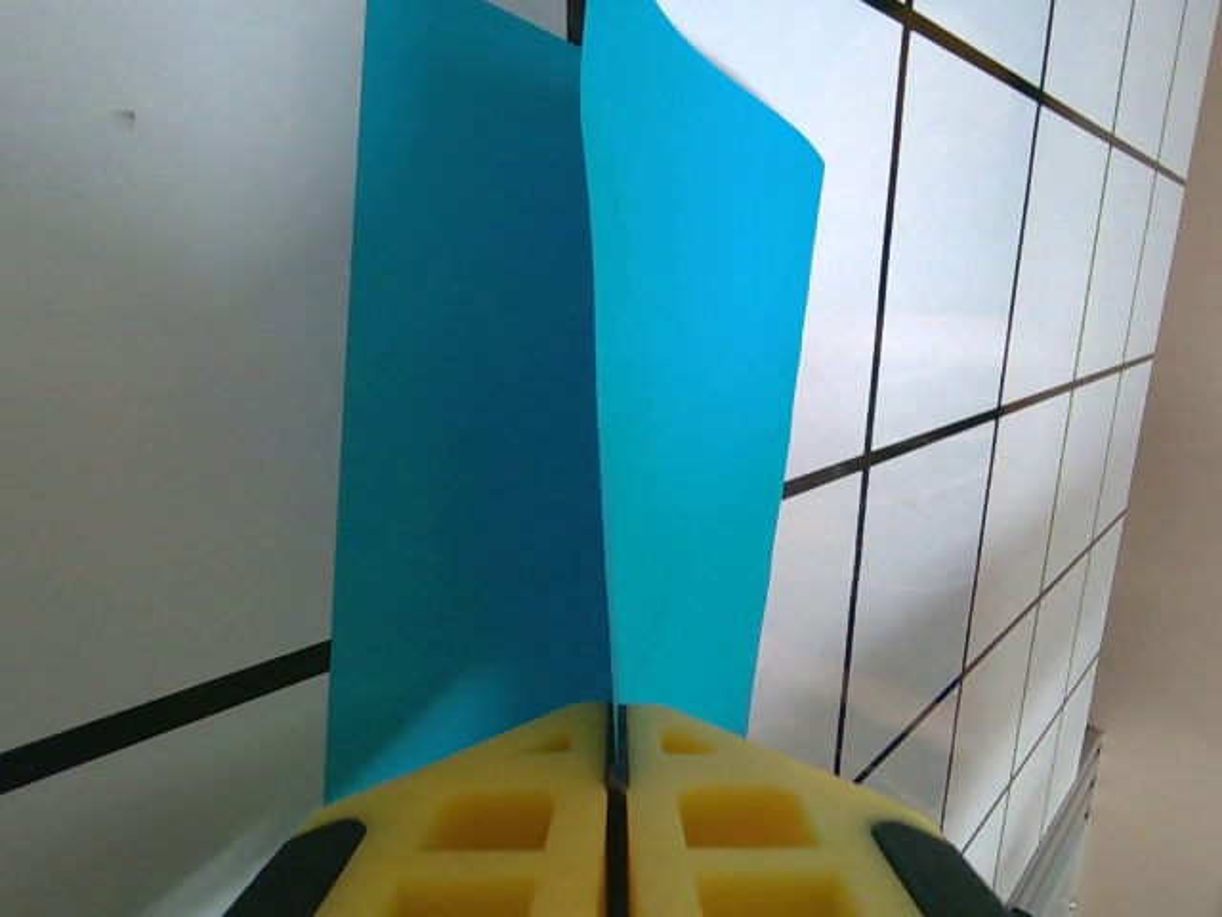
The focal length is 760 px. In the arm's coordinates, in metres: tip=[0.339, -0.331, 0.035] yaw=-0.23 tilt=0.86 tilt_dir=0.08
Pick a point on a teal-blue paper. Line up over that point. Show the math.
Teal-blue paper: at (468, 545)
Where the gripper would land: (502, 677)
Offset right in the picture ≈ -0.005 m
Offset up in the picture ≈ 0.020 m
Picture right, in the arm's axes = (cos(yaw), sin(yaw)) = (cos(-0.23), sin(-0.23)) = (0.974, -0.228)
Picture up, in the arm's axes = (-sin(yaw), cos(yaw)) = (0.228, 0.974)
Move = offset right × picture right + offset up × picture up = -0.005 × (0.974, -0.228) + 0.020 × (0.228, 0.974) = (0.000, 0.021) m
New position = tip + move = (0.339, -0.331) + (0.000, 0.021) = (0.339, -0.310) m
Length of the move = √(0.000² + 0.021²) = 0.021 m
Lined up to begin with (within 0.02 m)? 0.021 ≥ 0.02, so no
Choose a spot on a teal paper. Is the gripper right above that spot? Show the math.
Teal paper: at (701, 180)
Where the gripper would land: (502, 677)
Offset right in the picture ≈ 0.043 m
Offset up in the picture ≈ 0.071 m
Picture right, in the arm's axes = (cos(yaw), sin(yaw)) = (cos(-0.23), sin(-0.23)) = (0.974, -0.228)
Picture up, in the arm's axes = (-sin(yaw), cos(yaw)) = (0.228, 0.974)
Move = offset right × picture right + offset up × picture up = 0.043 × (0.974, -0.228) + 0.071 × (0.228, 0.974) = (0.058, 0.059) m
New position = tip + move = (0.339, -0.331) + (0.058, 0.059) = (0.397, -0.272) m
Length of the move = √(0.058² + 0.059²) = 0.083 m
Lined up (within 0.02 m)? 0.083 ≥ 0.02, so no
